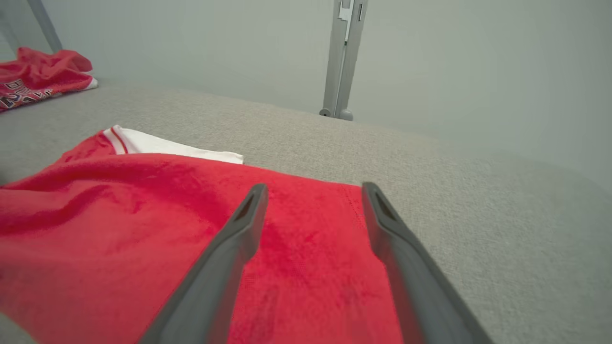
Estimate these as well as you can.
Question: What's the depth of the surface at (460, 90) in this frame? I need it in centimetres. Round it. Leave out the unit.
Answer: 58

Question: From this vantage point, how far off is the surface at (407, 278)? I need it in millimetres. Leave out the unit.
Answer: 64

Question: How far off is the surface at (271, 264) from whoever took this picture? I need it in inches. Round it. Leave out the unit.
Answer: 7

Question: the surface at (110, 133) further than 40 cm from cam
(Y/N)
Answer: N

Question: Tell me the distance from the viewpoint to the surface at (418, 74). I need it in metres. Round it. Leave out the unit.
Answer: 0.59

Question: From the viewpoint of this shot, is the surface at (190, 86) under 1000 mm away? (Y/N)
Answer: Y

